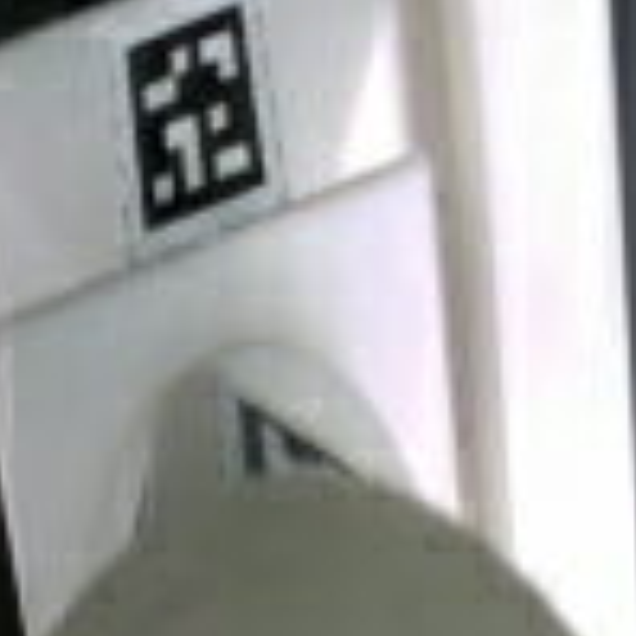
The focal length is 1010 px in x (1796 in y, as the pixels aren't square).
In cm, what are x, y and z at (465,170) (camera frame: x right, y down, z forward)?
(2.4, -1.3, 17.0)

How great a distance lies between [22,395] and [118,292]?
0.014 m

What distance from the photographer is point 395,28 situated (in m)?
0.171

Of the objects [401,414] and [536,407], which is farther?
[536,407]

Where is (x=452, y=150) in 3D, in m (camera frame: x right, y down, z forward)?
(0.023, -0.016, 0.176)

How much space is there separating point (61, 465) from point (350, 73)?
2.60 inches

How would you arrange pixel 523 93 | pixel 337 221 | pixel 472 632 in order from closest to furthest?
pixel 472 632 → pixel 337 221 → pixel 523 93

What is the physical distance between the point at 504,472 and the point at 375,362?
49 mm

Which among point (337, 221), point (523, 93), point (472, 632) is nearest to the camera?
point (472, 632)

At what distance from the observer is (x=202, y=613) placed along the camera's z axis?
0.068 metres

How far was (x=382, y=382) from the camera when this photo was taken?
0.424 feet

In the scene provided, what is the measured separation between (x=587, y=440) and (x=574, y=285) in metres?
0.015

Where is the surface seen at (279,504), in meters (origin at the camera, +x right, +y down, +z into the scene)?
(-0.003, 0.008, 0.072)

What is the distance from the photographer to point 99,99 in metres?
0.167

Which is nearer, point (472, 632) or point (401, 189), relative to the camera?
point (472, 632)

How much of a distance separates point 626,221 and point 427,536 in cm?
13.7

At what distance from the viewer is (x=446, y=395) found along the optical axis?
0.431 ft

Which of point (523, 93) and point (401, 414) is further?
point (523, 93)

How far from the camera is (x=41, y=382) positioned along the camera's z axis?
0.124m

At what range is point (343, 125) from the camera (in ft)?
0.549

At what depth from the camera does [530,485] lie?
169 millimetres

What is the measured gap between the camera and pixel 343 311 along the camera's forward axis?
0.419 feet

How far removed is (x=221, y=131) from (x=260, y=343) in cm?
4.5
